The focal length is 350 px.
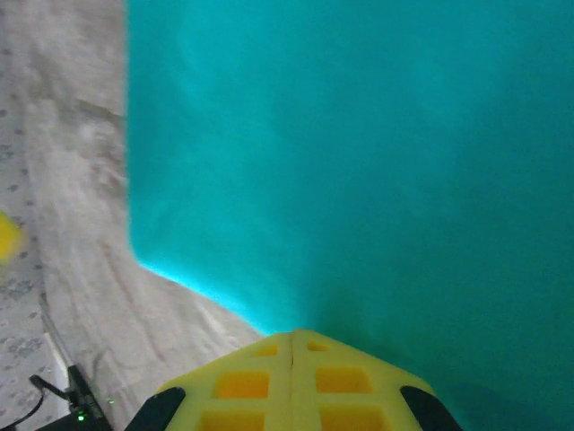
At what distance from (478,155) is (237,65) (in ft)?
0.27

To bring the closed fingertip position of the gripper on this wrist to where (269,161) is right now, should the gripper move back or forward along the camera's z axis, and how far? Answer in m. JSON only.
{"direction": "forward", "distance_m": 0.020}

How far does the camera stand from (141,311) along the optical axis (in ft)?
0.83

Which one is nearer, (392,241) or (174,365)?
(392,241)

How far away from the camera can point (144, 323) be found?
9.84 inches

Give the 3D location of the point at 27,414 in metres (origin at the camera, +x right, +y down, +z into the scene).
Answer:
(-0.481, 0.366, 0.641)

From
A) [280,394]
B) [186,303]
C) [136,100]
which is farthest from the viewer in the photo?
[186,303]

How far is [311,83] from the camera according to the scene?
3.91 inches

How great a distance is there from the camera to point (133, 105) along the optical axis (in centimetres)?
16.1

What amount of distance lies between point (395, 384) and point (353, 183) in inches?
2.00

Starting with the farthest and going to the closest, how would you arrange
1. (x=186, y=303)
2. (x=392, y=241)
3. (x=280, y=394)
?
(x=186, y=303) → (x=392, y=241) → (x=280, y=394)

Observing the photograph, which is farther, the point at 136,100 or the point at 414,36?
the point at 136,100

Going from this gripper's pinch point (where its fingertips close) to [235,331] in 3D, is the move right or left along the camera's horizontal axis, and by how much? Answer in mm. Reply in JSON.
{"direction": "left", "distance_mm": 26}

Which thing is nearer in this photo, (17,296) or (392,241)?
(392,241)

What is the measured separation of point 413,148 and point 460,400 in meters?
0.06

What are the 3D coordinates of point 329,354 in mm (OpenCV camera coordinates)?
(9, 30, 77)

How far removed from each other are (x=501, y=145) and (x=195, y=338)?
178 millimetres

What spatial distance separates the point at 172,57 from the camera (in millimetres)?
139

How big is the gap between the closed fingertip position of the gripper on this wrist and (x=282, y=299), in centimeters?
2.4

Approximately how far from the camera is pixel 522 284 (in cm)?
7.4

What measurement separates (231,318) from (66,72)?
0.876 feet

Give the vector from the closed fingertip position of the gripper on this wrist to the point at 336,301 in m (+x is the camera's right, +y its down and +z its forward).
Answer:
(0.013, -0.010, 0.009)

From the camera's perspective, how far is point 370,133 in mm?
91

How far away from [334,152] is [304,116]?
0.01 meters

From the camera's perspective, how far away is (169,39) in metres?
0.14

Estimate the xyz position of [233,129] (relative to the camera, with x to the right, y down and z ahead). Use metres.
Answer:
(-0.019, -0.030, 0.122)

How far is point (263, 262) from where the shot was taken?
0.399ft
